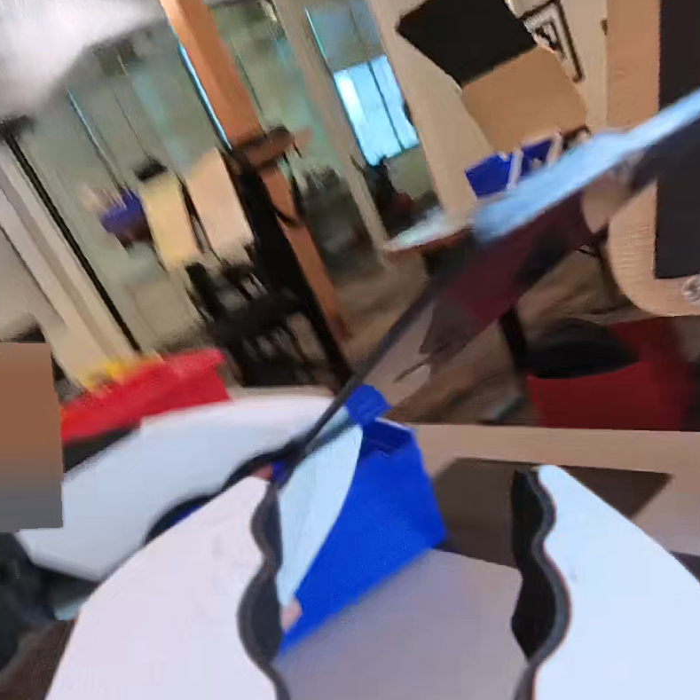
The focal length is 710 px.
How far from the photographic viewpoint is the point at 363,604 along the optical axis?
55.0cm

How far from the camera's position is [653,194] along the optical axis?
44.8cm

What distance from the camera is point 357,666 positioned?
0.47 meters

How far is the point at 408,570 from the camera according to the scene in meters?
0.57

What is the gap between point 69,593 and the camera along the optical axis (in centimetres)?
19.0

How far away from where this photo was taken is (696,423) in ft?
6.62
